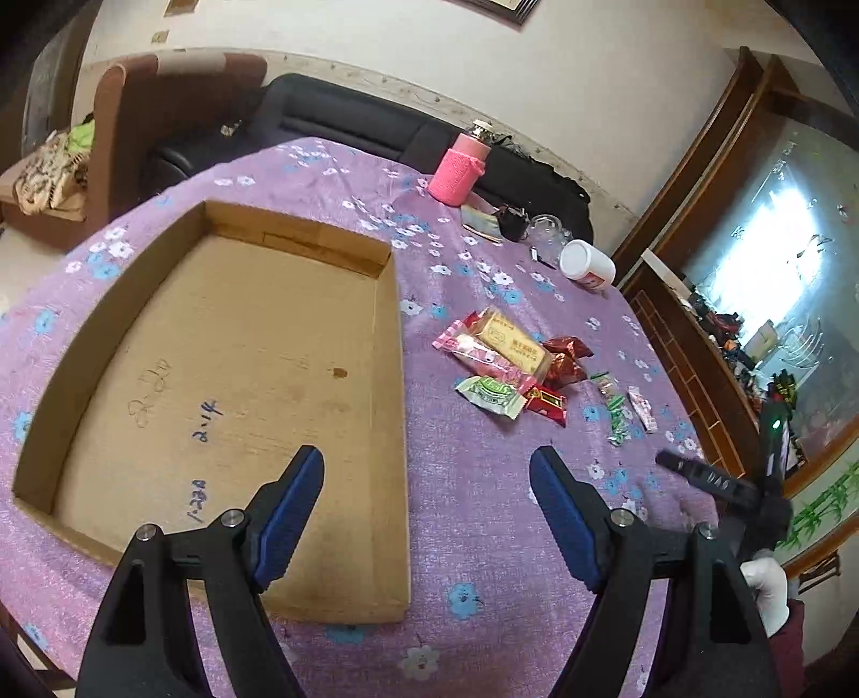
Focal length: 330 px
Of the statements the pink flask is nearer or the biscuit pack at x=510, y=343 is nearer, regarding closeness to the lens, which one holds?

the biscuit pack is nearer

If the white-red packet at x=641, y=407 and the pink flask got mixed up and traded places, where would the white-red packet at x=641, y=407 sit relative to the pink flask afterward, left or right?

left

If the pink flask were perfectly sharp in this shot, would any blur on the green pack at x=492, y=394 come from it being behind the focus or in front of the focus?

in front of the focus

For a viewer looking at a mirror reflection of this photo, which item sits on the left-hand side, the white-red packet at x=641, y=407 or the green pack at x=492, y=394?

the white-red packet

